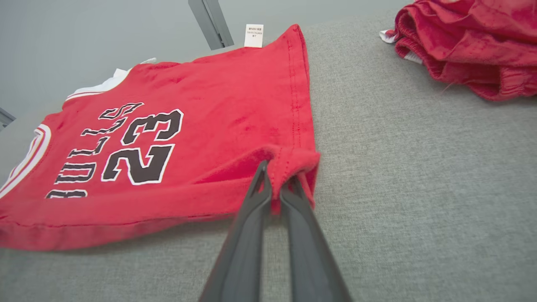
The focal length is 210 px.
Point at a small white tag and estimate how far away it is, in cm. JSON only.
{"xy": [254, 28], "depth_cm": 29.2}
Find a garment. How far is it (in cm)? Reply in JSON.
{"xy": [155, 143], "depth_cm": 21.9}
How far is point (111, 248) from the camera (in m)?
0.167
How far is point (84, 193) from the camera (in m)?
0.204
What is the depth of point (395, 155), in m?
0.153
